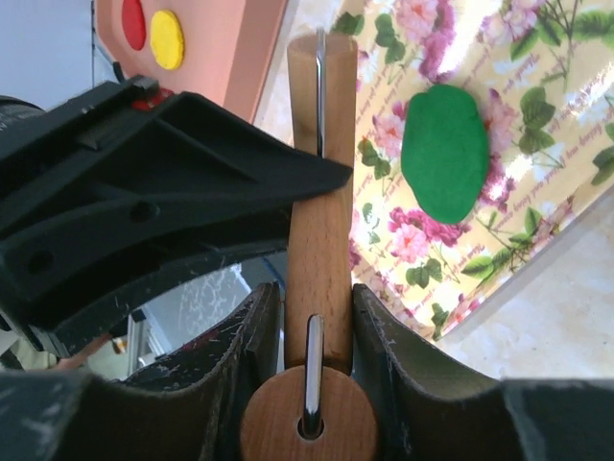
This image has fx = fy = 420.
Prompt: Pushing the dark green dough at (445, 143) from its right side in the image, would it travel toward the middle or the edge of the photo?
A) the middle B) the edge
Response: A

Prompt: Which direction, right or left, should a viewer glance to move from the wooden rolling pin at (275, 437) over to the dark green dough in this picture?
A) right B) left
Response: A

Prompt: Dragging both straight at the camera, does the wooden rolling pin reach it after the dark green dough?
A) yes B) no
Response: B

